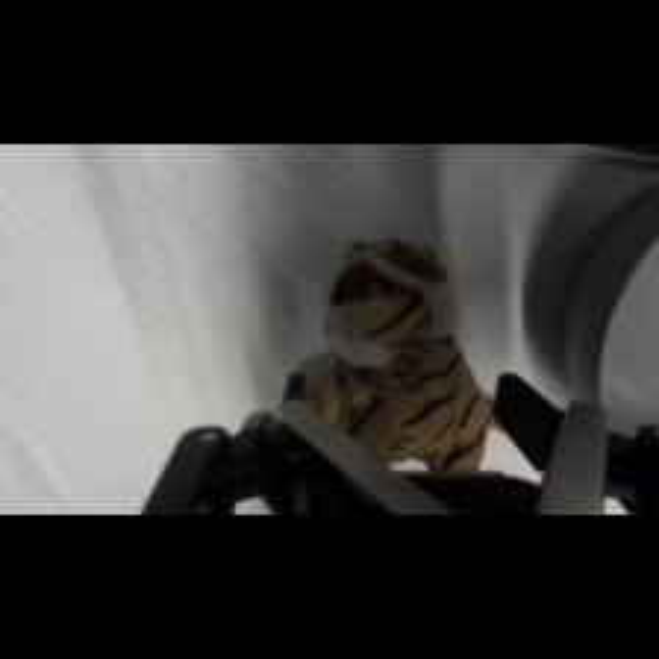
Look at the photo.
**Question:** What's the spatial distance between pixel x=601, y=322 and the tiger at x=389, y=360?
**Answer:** 0.108 meters

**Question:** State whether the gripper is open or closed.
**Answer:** The gripper is open, with its fingers spread apart.

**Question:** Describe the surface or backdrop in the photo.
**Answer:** A plain white, cloth-like surface

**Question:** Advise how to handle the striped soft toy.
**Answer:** Grip it gently around its body, since it is soft and will squash.

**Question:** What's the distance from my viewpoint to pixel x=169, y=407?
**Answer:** 0.220 meters

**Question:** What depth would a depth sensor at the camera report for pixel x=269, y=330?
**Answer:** 0.207 meters

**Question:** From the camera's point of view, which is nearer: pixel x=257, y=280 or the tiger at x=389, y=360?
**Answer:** The tiger at x=389, y=360

